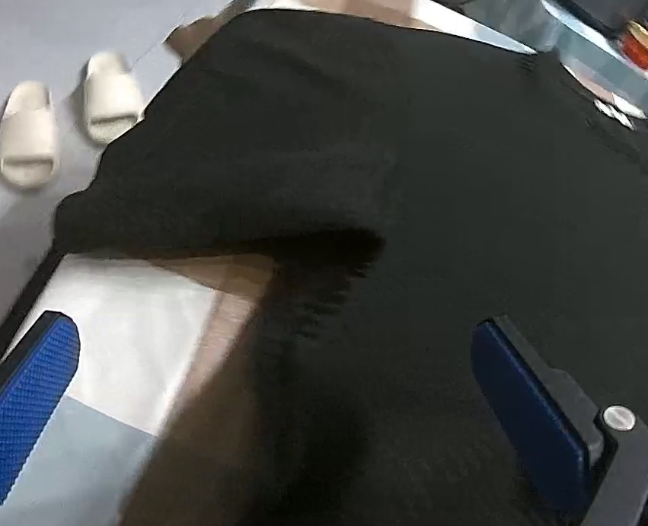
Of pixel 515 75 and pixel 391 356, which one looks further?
pixel 515 75

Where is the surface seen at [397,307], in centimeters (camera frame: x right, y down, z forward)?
(3.9, 2.4, 24.8)

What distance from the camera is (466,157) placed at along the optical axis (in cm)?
34.4

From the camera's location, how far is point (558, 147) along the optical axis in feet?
1.331

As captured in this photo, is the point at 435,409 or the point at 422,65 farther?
the point at 422,65

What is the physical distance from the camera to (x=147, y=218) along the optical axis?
200mm

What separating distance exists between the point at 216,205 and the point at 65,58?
1155mm

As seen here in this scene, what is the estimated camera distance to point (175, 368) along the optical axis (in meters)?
0.200

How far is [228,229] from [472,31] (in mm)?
444

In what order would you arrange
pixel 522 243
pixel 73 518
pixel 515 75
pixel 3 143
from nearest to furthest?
pixel 73 518 → pixel 522 243 → pixel 515 75 → pixel 3 143

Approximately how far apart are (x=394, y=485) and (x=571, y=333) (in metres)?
0.177

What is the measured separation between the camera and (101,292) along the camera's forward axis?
20.4 cm

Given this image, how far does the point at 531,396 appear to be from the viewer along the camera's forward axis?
89mm

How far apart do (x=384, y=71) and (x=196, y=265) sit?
0.231 meters

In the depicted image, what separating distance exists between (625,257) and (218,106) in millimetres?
359

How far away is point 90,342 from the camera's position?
0.193m

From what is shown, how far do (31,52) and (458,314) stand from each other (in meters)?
1.280

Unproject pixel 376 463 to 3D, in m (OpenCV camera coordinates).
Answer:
(0.024, 0.088, 0.191)

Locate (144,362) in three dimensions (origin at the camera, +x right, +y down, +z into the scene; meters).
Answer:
(-0.079, 0.047, 0.197)

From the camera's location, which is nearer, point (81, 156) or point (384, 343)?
point (384, 343)

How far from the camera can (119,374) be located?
19.1 cm

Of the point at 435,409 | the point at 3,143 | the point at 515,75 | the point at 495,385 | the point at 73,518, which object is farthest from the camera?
the point at 3,143

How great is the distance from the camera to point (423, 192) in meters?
0.306
